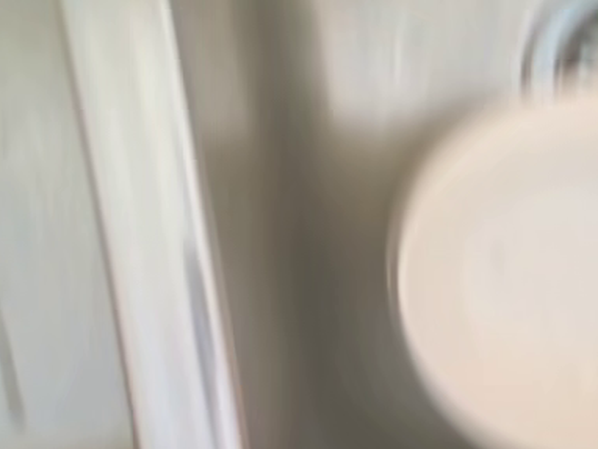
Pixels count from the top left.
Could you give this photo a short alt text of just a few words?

Blurry pale round object in a grey basin

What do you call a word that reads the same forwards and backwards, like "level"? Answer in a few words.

A palindrome

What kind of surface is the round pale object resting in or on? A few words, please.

A greyish sink-like basin

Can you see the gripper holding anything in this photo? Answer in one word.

No

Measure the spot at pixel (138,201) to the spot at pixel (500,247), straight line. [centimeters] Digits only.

17.7

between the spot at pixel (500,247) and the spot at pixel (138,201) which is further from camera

spot at pixel (500,247)

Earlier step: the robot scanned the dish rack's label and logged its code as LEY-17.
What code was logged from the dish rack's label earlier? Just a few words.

LEY-17

